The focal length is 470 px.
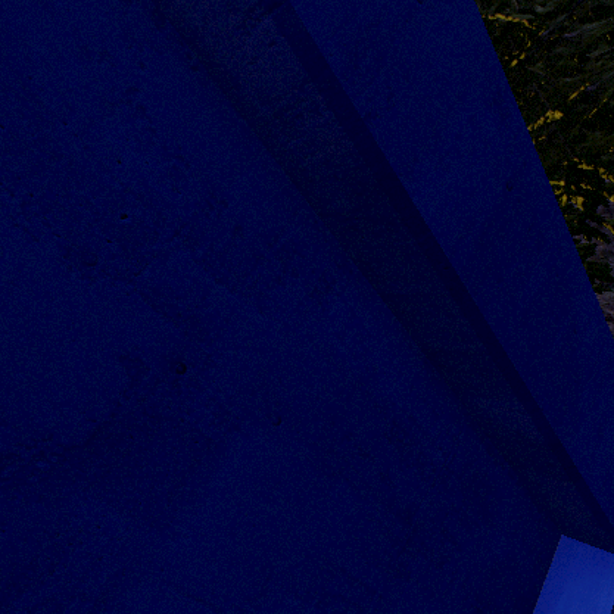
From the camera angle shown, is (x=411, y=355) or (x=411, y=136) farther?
(x=411, y=355)

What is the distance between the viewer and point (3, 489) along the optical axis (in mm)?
1493

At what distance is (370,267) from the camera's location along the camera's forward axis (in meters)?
2.24

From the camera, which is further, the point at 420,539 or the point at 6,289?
the point at 420,539

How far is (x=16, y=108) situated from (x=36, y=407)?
35.3 inches

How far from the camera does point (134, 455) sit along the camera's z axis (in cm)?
171

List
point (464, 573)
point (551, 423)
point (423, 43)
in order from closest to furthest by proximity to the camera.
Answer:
1. point (423, 43)
2. point (551, 423)
3. point (464, 573)

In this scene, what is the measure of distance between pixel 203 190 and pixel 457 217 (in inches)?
40.3

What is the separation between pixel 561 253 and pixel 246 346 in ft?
5.93

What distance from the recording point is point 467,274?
6.61ft

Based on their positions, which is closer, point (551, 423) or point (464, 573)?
point (551, 423)

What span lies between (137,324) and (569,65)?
526cm

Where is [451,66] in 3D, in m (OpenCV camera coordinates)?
(0.59, -0.97, 1.93)

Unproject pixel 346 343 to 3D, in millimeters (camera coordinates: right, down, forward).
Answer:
(201, 183, 2269)

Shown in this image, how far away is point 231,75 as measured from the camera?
1814 millimetres

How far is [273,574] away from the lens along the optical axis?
203 cm

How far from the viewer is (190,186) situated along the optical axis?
184 cm

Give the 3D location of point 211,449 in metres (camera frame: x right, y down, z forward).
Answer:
(-0.37, 0.57, 1.87)

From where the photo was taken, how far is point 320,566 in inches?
85.6

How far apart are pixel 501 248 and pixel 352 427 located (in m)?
1.12

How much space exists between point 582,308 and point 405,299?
123cm

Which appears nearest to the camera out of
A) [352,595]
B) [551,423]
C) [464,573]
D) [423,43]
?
[423,43]

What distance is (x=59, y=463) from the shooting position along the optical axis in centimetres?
158
